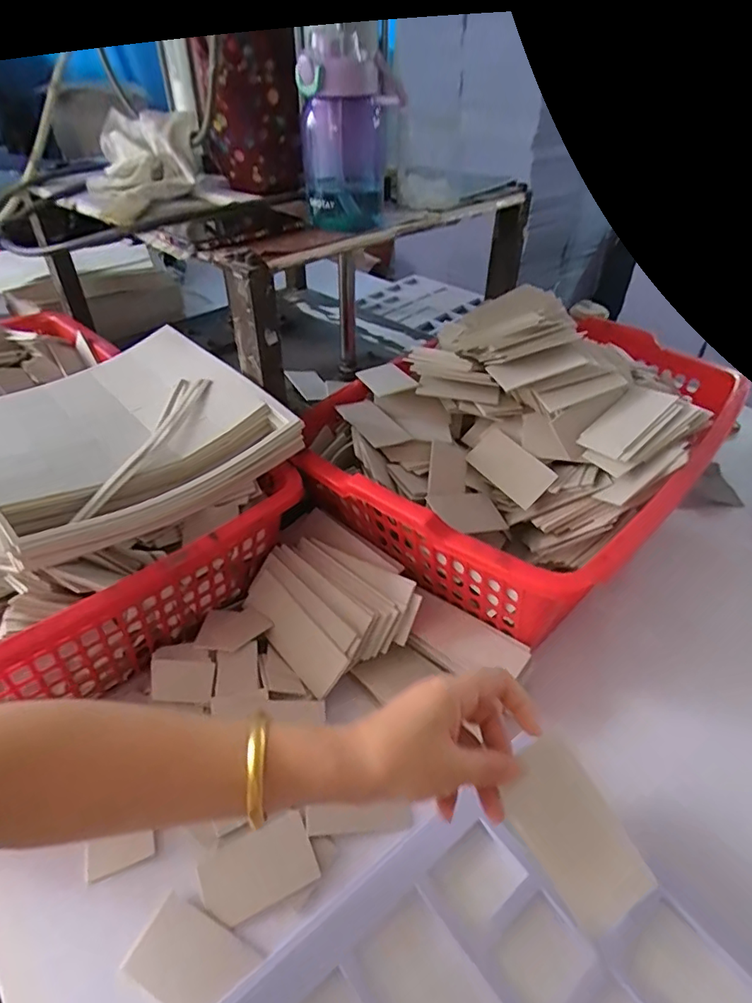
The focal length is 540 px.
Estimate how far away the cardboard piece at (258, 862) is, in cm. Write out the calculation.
Edge pixels: (201, 899), (309, 840)
Real span ≈ 9.9 cm
Span in the image = √((309 − 201)² + (899 − 840)²) = 123 px
Depth = focal length × real span / span in the image = 540 × 9.9 / 123 = 43.5 cm
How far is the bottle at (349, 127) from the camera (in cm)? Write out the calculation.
Edge pixels: (344, 23), (363, 230)
Real span ≈ 22.6 cm
Span in the image = √((363 − 344)² + (230 − 23)²) = 208 px
Depth = focal length × real span / span in the image = 540 × 22.6 / 208 = 58.7 cm
